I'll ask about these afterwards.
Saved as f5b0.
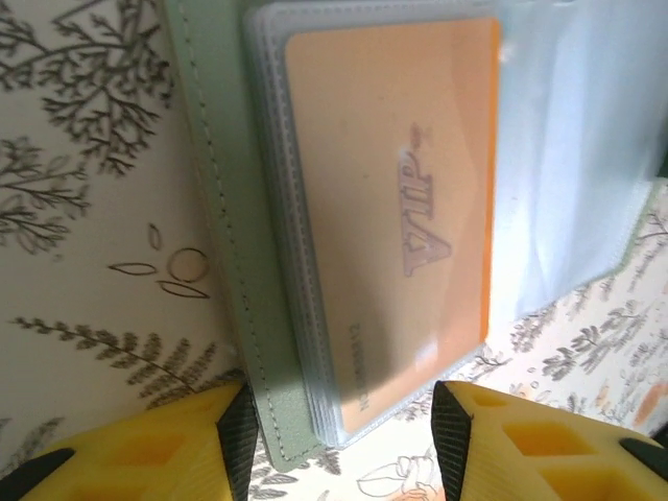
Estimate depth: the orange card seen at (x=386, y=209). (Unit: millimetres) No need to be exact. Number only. 81
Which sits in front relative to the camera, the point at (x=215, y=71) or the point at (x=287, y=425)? point at (x=215, y=71)
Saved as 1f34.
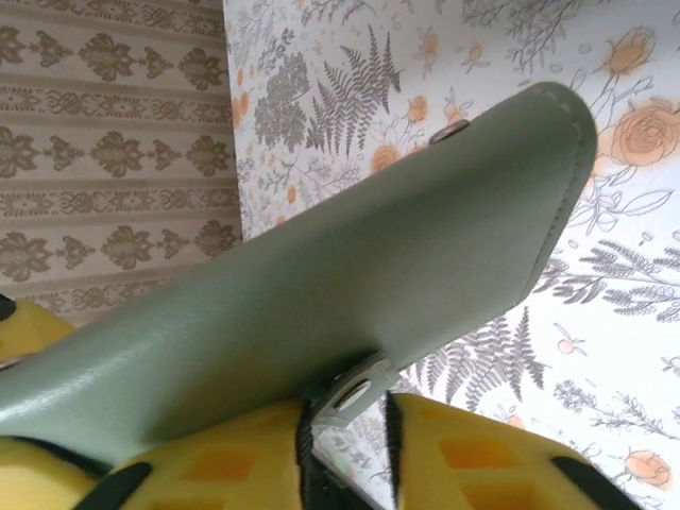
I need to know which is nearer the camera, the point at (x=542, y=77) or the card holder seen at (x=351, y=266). card holder seen at (x=351, y=266)
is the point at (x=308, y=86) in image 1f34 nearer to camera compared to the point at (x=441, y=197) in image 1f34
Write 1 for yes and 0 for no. 0
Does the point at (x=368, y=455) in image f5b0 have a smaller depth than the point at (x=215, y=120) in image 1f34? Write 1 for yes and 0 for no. 1
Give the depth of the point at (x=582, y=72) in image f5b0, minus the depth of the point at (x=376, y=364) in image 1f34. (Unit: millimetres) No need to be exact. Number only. 24
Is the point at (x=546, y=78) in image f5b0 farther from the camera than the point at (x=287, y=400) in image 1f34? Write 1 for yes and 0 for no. 1
